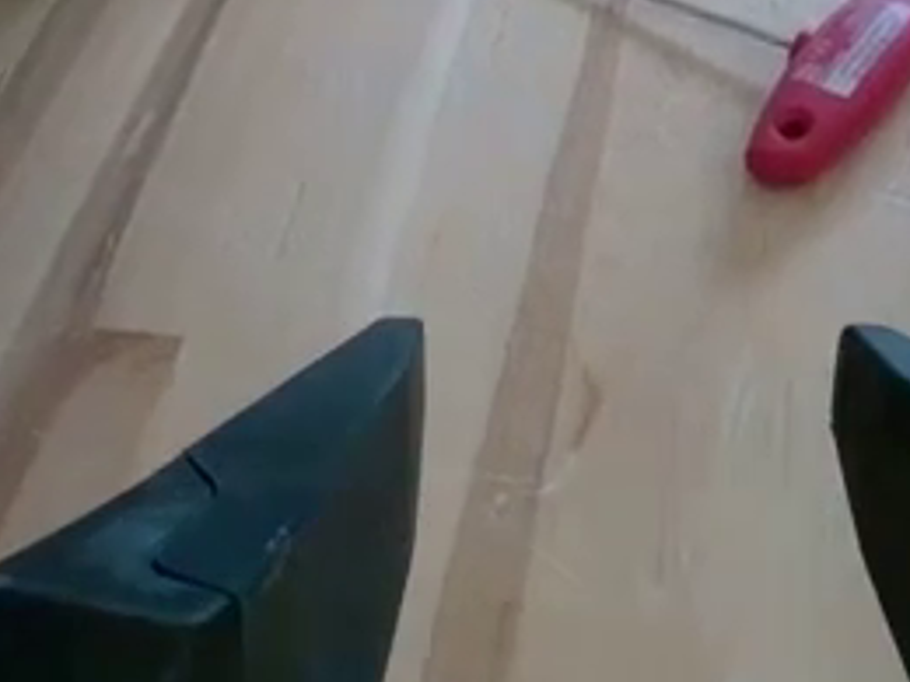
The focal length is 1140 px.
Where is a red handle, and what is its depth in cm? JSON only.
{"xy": [855, 61], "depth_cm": 26.8}
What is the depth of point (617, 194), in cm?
27.2
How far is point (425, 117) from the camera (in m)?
0.298
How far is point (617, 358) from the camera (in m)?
0.244
